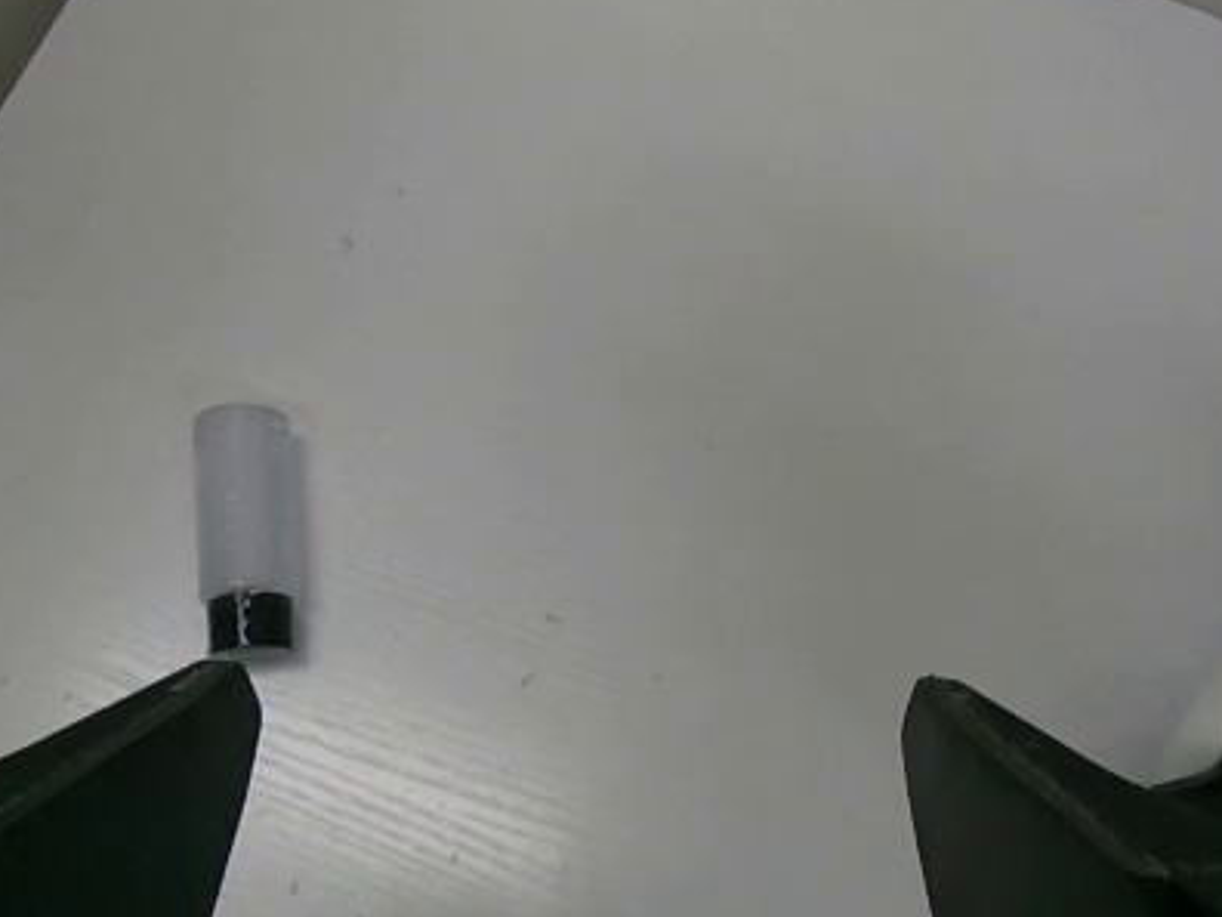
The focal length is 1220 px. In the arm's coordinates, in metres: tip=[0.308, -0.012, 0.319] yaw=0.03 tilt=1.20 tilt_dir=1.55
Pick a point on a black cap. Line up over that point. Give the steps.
Black cap: at (245, 619)
Going straight down, the gripper lands at: (482, 861)
Gap right in the picture: about -0.088 m
Gap up in the picture: about 0.079 m
Picture right, in the arm's axes = (cos(yaw), sin(yaw)) = (cos(0.03), sin(0.03)) = (1.000, 0.030)
Picture up, in the arm's axes = (-sin(yaw), cos(yaw)) = (-0.030, 1.000)
Move = gap right * picture right + gap up * picture up = -0.088 * (1.000, 0.030) + 0.079 * (-0.030, 1.000) = (-0.090, 0.076) m
Target = tip + move = (0.308, -0.012) + (-0.090, 0.076) = (0.218, 0.064) m
Length of the move = sqrt((-0.090)^2 + 0.076^2) = 0.118 m
Lined up already (within 0.02 m)? 0.118 >= 0.02, so no
